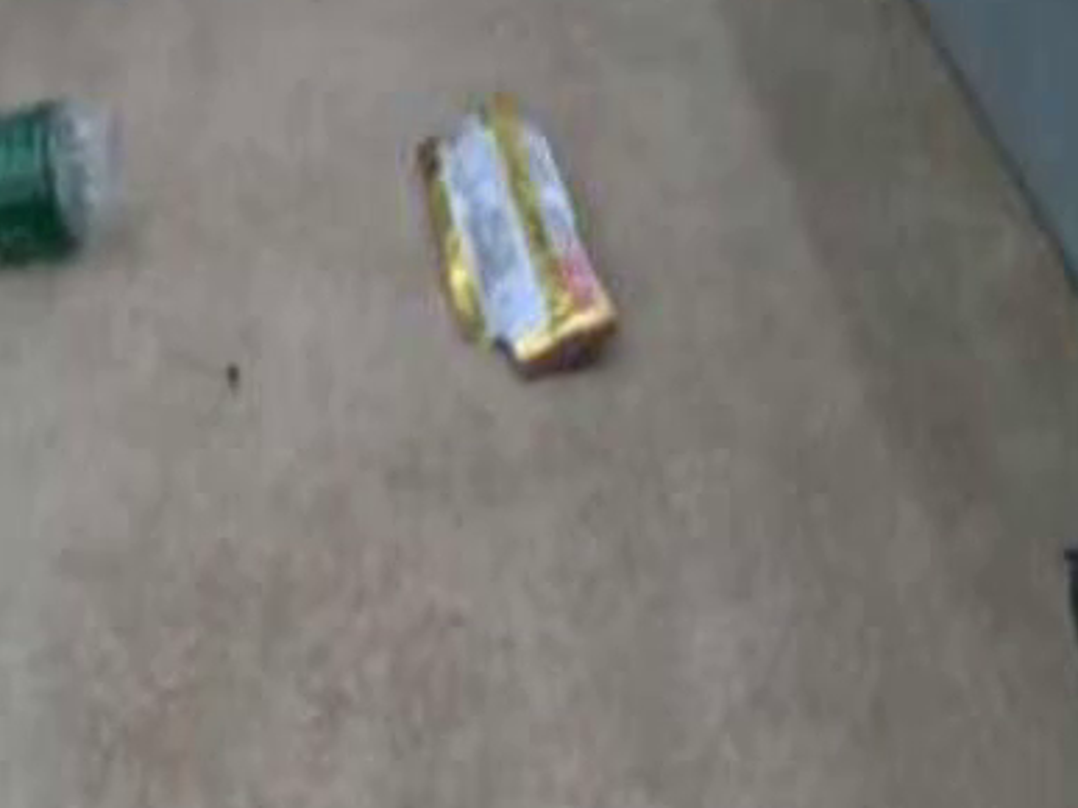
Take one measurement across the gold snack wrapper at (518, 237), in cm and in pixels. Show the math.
Physical span: about 7.1 cm
Edges: (444, 265), (574, 216)
Apparent span = sqrt((574 - 444)^2 + (265 - 216)^2) = 139 px
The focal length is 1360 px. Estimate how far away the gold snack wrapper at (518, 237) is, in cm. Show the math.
Distance = focal length * physical span / apparent span = 1360 * 7.1 / 139 = 69.5 cm
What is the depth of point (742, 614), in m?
0.558
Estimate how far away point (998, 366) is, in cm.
64.7
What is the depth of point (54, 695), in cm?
56.3
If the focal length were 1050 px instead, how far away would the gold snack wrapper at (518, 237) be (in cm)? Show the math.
Distance = focal length * physical span / apparent span = 1050 * 7.1 / 139 = 53.6 cm
